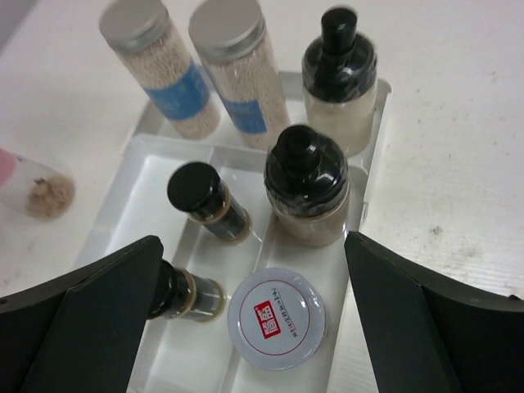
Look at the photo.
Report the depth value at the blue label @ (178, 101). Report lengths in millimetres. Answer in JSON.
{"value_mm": 327}

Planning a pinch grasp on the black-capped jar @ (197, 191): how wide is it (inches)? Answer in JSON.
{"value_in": 1.5}

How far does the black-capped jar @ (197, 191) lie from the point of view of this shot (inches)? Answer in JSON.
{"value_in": 9.3}

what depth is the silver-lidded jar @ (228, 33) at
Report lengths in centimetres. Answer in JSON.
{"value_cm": 23.0}

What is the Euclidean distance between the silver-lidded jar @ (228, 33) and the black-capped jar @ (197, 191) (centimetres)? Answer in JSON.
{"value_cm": 11.7}

